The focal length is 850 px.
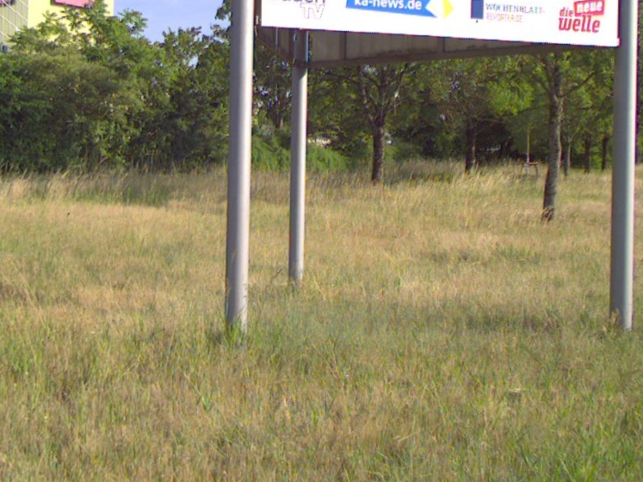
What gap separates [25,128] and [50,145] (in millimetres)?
1923

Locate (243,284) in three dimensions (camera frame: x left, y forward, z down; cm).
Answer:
(90, 981, 47)

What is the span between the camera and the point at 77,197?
63.7 feet

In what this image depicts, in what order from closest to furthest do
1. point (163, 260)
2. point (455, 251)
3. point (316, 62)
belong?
point (316, 62) < point (163, 260) < point (455, 251)

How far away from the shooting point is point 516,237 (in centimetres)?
1520

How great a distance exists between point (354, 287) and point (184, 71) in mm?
32687

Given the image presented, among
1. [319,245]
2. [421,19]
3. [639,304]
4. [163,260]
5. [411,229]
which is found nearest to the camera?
[421,19]

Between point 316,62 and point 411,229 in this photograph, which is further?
point 411,229

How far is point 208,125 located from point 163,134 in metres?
4.91

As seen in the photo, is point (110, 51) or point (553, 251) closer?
point (553, 251)

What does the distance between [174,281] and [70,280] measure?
136 cm

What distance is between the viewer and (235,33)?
5.79 meters

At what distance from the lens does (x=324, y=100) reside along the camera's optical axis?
3284cm

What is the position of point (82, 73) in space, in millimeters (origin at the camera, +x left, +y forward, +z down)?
(10209, 35176, -6841)

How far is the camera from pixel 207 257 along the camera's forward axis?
11.5 metres

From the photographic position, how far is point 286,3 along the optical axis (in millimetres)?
5962

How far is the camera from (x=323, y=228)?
16094mm

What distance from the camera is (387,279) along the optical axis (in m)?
9.54

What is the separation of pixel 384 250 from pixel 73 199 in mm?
8579

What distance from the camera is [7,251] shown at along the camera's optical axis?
1095 centimetres

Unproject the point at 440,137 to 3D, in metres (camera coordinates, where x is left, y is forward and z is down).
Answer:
(-9.20, 69.81, -7.94)

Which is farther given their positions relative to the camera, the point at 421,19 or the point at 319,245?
the point at 319,245

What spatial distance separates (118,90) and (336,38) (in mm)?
28595
